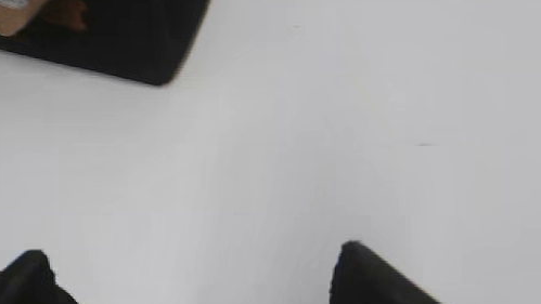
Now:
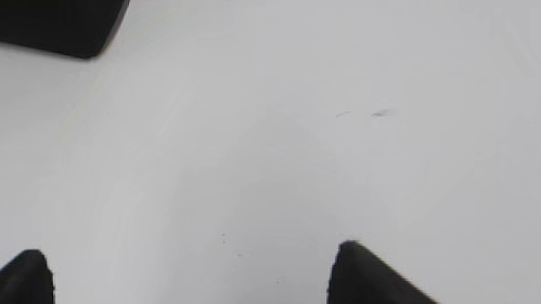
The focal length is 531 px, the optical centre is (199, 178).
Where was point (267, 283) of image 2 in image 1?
[313, 295]
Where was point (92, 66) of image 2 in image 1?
[163, 92]
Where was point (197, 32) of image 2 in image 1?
[258, 63]
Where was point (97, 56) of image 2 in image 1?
[168, 84]
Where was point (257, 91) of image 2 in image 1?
[311, 119]
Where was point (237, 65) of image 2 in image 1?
[294, 94]
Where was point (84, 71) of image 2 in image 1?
[156, 97]
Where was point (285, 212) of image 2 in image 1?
[332, 232]
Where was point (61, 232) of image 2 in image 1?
[134, 239]
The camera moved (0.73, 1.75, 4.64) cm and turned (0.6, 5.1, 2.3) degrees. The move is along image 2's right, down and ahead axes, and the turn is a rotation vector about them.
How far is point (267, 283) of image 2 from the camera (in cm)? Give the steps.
In image 1: (313, 295)
Lens distortion: small
Corrected for the turn = (313, 295) rotated by (-0.6, -5.1, -2.3) degrees = (269, 295)
Shift in y = 295 - 283 = 12 px
Pixels from centre = 295 - 178 = 117 px
Depth = (focal length * move down - pixels from centre * move ahead) / shift = (531 * 1.75 - 117 * 4.64) / 12 = (929.25 - 542.88) / 12 = 386.37 / 12 = 32.2 cm
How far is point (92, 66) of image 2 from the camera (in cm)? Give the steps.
In image 1: (163, 92)
Lens distortion: small
Corrected for the turn = (163, 92) rotated by (-0.6, -5.1, -2.3) degrees = (112, 99)
Shift in y = 99 - 66 = 33 px
Pixels from centre = 99 - 178 = -79 px
Depth = (focal length * move down - pixels from centre * move ahead) / shift = (531 * 1.75 - (-79) * 4.64) / 33 = (929.25 - (-366.56)) / 33 = 1295.81 / 33 = 39.3 cm
